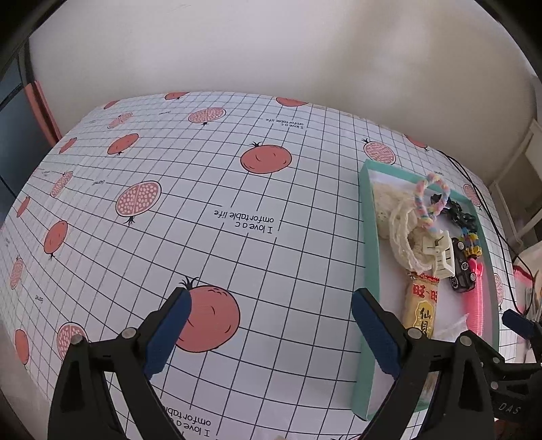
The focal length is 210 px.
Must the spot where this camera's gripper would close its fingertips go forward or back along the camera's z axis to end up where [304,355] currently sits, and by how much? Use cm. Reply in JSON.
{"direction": "forward", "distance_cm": 2.6}

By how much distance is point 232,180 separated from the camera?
9.83 inches

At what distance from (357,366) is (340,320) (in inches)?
1.95

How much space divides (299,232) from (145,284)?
0.555 ft

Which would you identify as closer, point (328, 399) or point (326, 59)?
point (328, 399)

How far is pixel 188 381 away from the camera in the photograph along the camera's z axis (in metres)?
0.14

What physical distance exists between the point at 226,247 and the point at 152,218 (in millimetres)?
101

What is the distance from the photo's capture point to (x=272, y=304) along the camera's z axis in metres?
0.18

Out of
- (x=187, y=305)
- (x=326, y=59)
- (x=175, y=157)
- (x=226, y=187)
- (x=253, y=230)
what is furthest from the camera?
(x=326, y=59)

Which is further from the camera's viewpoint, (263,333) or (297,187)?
(297,187)

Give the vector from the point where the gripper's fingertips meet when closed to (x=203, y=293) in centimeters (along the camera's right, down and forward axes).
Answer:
(-6.1, 2.0, 5.0)

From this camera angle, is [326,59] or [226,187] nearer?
[226,187]

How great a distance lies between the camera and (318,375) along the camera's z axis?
0.15m

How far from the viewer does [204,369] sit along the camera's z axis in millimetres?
145

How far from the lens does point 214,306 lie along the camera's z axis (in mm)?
175

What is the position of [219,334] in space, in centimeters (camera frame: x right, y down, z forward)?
(-4.4, 8.8, 16.2)

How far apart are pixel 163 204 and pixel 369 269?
0.794 ft

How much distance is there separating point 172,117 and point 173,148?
0.388 feet

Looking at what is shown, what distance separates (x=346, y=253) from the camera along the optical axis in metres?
0.21

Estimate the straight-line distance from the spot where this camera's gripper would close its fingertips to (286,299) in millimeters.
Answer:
59

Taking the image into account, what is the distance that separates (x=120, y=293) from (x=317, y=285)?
0.664 feet

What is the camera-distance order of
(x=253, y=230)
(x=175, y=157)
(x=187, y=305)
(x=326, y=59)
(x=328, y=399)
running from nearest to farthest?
(x=187, y=305) < (x=328, y=399) < (x=253, y=230) < (x=175, y=157) < (x=326, y=59)

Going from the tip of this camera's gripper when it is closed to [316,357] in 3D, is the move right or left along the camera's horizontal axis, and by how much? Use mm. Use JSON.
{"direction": "right", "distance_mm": 40}

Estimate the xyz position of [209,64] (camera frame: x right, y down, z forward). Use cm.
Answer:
(-15.4, -43.0, 38.3)

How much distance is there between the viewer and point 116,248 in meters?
0.20

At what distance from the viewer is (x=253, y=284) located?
0.614 ft

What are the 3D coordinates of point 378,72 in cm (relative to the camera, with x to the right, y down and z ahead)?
(23.6, -35.0, 30.2)
